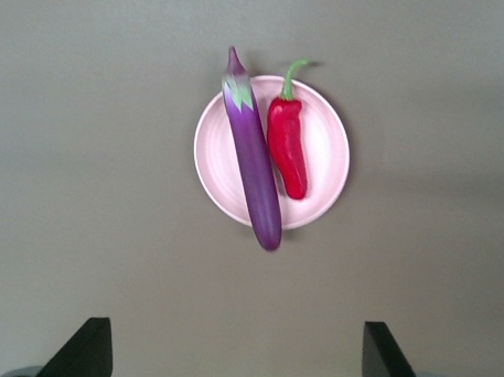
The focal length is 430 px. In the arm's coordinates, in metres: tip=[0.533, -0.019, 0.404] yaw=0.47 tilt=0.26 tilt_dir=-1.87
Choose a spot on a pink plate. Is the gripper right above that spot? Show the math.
Pink plate: pixel (325, 148)
Spot straight below the gripper: (313, 148)
Gap right in the picture ≈ 0.016 m
Gap up in the picture ≈ 0.001 m
Picture right, in the arm's axes = (cos(yaw), sin(yaw)) = (cos(0.47), sin(0.47)) = (0.892, 0.453)
Picture up, in the arm's axes = (-sin(yaw), cos(yaw)) = (-0.453, 0.892)
Move = gap right · picture right + gap up · picture up = 0.016 · (0.892, 0.453) + 0.001 · (-0.453, 0.892) = (0.014, 0.008) m
Target = tip + move = (0.533, -0.019) + (0.014, 0.008) = (0.547, -0.011) m
Distance to move = √(0.014² + 0.008²) = 0.016 m
Lined up (within 0.02 m)? 0.016 < 0.02, so yes
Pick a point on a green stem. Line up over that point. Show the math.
Green stem: pixel (287, 95)
Spot straight below the gripper: (313, 148)
Gap right in the picture ≈ -0.029 m
Gap up in the picture ≈ 0.069 m
Picture right, in the arm's axes = (cos(yaw), sin(yaw)) = (cos(0.47), sin(0.47)) = (0.892, 0.453)
Picture up, in the arm's axes = (-sin(yaw), cos(yaw)) = (-0.453, 0.892)
Move = gap right · picture right + gap up · picture up = -0.029 · (0.892, 0.453) + 0.069 · (-0.453, 0.892) = (-0.057, 0.048) m
Target = tip + move = (0.533, -0.019) + (-0.057, 0.048) = (0.476, 0.029) m
Distance to move = √((-0.057)² + 0.048²) = 0.075 m
Lined up to begin with (within 0.02 m)? 0.075 ≥ 0.02, so no
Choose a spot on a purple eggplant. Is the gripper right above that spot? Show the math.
Purple eggplant: pixel (240, 103)
Spot straight below the gripper: (313, 148)
Gap right in the picture ≈ -0.078 m
Gap up in the picture ≈ 0.062 m
Picture right, in the arm's axes = (cos(yaw), sin(yaw)) = (cos(0.47), sin(0.47)) = (0.892, 0.453)
Picture up, in the arm's axes = (-sin(yaw), cos(yaw)) = (-0.453, 0.892)
Move = gap right · picture right + gap up · picture up = -0.078 · (0.892, 0.453) + 0.062 · (-0.453, 0.892) = (-0.098, 0.020) m
Target = tip + move = (0.533, -0.019) + (-0.098, 0.020) = (0.435, 0.001) m
Distance to move = √((-0.098)² + 0.020²) = 0.100 m
Lined up (within 0.02 m)? 0.100 ≥ 0.02, so no
